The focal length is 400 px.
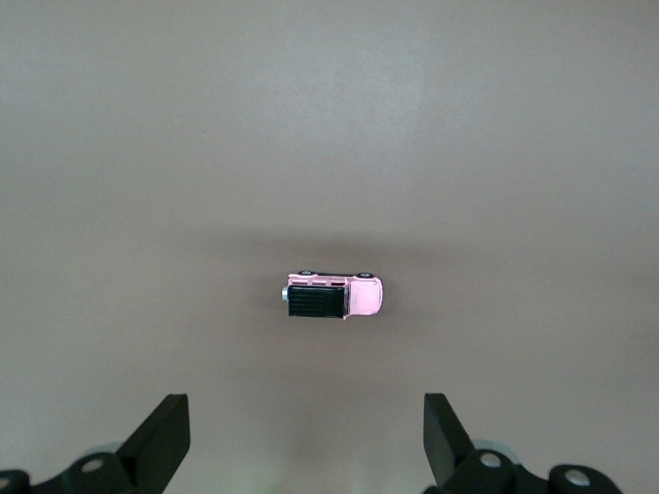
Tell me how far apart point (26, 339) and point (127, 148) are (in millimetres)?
339

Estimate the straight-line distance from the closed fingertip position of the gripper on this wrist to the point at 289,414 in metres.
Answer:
0.483

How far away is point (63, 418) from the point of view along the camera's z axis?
2.065 feet

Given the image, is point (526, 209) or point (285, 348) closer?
point (526, 209)

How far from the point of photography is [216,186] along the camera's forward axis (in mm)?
530

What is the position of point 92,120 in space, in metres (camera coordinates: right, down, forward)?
(-0.314, -0.170, 0.516)

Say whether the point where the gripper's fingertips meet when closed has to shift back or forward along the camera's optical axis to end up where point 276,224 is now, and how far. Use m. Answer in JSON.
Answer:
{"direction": "forward", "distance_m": 0.375}

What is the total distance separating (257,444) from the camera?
62.1 cm

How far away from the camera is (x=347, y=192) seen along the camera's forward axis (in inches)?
20.64

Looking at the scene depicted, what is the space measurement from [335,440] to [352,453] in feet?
0.113

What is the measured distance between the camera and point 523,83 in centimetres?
47.8

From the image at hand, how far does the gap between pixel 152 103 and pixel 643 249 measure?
665 millimetres

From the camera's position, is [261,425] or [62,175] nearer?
[62,175]

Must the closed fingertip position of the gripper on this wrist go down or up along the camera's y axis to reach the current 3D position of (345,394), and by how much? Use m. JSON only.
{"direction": "down", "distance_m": 0.152}

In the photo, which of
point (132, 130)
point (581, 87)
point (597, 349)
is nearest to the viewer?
point (581, 87)

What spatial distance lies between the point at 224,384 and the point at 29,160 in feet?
1.352

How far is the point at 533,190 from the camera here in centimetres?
51.0

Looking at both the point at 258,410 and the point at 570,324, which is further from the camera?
the point at 258,410

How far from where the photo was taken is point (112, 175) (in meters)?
0.532

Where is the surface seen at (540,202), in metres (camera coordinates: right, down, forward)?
(0.268, -0.064, 0.512)

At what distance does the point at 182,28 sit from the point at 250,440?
1.930 ft

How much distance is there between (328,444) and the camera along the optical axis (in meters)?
0.615

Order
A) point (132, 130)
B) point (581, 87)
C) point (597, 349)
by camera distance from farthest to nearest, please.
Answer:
point (597, 349)
point (132, 130)
point (581, 87)

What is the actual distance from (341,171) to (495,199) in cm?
20.3

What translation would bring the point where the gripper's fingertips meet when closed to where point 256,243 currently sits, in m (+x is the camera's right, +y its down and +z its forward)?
(-0.093, -0.073, 0.383)

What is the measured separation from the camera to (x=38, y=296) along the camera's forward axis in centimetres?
58.1

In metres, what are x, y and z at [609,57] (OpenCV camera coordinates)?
(0.326, -0.229, 0.466)
